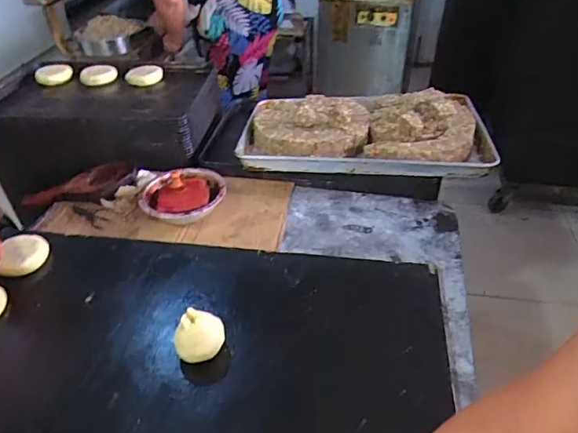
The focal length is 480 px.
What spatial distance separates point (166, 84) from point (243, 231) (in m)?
0.669

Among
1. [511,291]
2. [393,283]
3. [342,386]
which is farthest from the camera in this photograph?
[511,291]

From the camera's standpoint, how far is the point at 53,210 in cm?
110.6

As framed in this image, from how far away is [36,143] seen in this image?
123.6 cm

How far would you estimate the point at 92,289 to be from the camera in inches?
34.33

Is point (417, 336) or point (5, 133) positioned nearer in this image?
point (417, 336)

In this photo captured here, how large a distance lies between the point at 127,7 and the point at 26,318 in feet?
6.728

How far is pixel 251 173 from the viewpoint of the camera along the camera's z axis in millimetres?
1150

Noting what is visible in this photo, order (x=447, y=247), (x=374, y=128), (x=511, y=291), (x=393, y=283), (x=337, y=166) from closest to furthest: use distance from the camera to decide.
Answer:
(x=393, y=283) → (x=447, y=247) → (x=337, y=166) → (x=374, y=128) → (x=511, y=291)

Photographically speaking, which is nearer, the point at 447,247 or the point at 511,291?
the point at 447,247

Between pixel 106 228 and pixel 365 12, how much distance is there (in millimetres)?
2210

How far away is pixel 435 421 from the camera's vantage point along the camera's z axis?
0.661 meters

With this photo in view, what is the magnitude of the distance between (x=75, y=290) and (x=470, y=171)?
2.870 feet

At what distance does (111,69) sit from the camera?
138.5cm

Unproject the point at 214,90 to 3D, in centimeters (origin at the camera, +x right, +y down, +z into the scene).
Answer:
(-21.5, -36.5, 138.3)

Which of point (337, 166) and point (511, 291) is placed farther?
point (511, 291)

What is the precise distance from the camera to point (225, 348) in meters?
0.772

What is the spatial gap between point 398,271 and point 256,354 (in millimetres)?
312

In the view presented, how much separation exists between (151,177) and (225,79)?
1045 millimetres

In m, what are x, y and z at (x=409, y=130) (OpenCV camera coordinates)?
(0.294, -0.210, 1.176)

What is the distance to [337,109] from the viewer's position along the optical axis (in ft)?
4.143

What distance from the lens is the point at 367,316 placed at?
32.38 inches

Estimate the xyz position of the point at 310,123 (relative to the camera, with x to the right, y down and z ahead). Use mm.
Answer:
(56, -240, 1238)
